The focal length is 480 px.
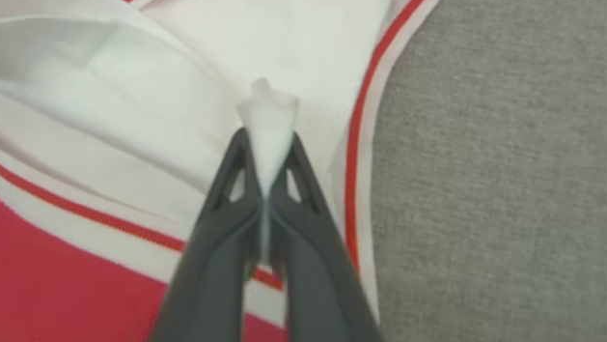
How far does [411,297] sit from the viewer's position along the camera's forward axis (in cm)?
14.8

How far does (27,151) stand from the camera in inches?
5.76

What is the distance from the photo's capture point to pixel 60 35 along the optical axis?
0.403 ft

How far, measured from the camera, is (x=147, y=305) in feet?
0.47

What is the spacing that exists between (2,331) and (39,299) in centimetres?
1.7

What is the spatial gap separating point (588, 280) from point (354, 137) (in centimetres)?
7.9

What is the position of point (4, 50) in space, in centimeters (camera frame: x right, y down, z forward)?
(-8.6, -3.4, 12.6)

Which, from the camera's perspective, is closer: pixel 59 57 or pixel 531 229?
pixel 59 57

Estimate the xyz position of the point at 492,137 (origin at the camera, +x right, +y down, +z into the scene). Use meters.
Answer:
(0.059, -0.011, 0.151)

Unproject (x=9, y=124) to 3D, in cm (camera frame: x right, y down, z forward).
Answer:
(-9.6, -1.5, 14.7)

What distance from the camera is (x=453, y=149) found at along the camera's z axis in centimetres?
15.1

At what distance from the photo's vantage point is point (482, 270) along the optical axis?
147 millimetres

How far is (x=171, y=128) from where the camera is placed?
12.7 cm

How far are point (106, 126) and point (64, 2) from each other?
38mm

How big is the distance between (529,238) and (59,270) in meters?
0.14

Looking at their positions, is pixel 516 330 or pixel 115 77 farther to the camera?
pixel 516 330

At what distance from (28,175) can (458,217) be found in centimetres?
13.4

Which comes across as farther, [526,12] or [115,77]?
[526,12]

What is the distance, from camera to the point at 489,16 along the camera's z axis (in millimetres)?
156

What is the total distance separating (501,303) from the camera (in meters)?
0.15

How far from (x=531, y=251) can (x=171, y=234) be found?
0.349 ft
